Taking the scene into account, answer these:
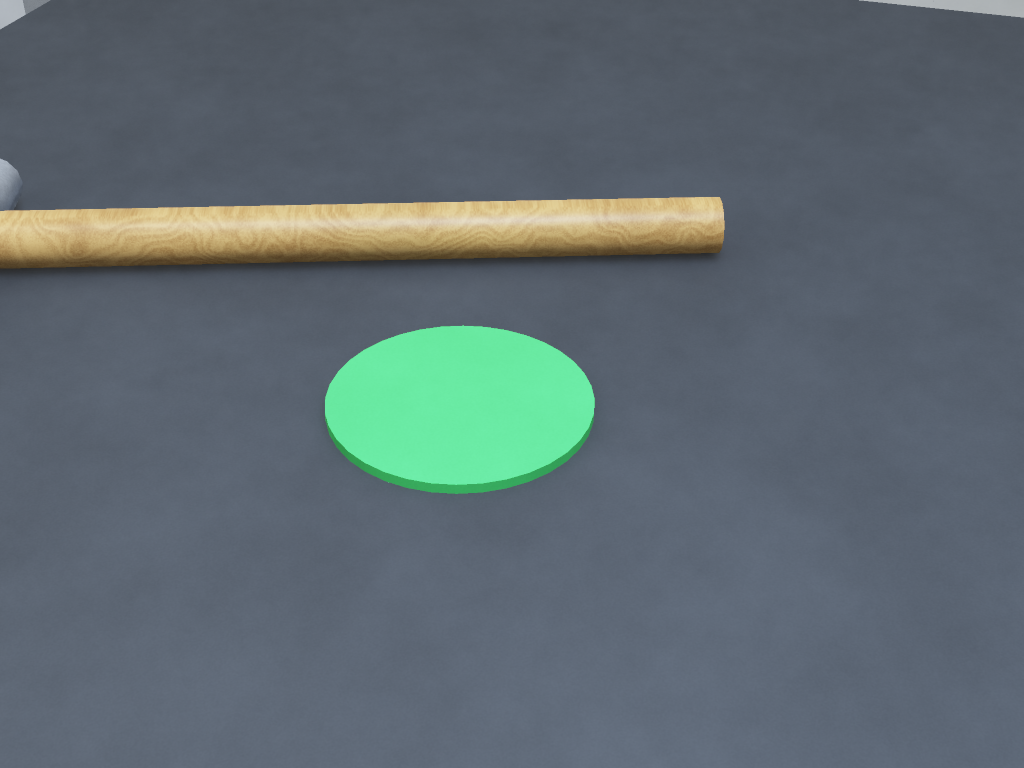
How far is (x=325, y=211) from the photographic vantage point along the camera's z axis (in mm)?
563

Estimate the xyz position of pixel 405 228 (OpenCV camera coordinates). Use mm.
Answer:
(-45, -66, 562)

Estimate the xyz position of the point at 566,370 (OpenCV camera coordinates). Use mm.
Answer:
(21, -5, 505)

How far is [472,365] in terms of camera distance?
507 mm

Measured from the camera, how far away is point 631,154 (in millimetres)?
670

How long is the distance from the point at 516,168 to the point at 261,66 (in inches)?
7.69

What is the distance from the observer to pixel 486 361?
0.509m

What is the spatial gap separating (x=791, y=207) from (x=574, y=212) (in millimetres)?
121

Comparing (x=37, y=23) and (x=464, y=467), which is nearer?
(x=464, y=467)

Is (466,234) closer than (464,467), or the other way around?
(464,467)

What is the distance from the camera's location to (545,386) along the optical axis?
0.496 m

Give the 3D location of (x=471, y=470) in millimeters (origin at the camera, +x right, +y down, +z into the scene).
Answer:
(-14, 30, 454)

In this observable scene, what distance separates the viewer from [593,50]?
2.578 feet

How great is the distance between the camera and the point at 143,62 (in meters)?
0.763

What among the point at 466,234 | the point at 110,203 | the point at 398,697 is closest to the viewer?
the point at 398,697

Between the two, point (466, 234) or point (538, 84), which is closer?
point (466, 234)

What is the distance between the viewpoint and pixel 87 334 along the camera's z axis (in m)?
0.529

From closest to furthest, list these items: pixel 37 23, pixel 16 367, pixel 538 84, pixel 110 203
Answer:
pixel 16 367, pixel 110 203, pixel 538 84, pixel 37 23

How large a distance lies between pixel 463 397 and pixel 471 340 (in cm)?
3.9

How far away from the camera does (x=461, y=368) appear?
0.505 meters

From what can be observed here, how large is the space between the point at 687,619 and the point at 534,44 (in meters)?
0.479

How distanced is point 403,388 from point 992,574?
216 mm

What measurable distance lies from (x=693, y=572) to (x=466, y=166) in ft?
0.988
